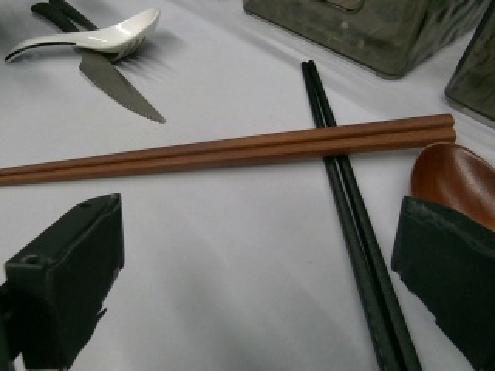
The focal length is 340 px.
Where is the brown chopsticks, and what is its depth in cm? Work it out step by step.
Position in the image: (221, 152)
Edges: (213, 141), (216, 167)
Apparent size = √((216 - 213)² + (167 - 141)²) = 26 px
Real size ≈ 1.4 cm
Distance from the camera = focal length · real size / apparent size = 340 · 1.4 / 26 = 18.3 cm
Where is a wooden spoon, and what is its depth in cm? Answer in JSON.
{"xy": [474, 192], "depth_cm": 13.2}
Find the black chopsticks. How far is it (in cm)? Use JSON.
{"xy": [348, 209], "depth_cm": 15.1}
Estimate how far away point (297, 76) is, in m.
0.22
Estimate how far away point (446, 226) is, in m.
0.07
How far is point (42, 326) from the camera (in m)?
0.06
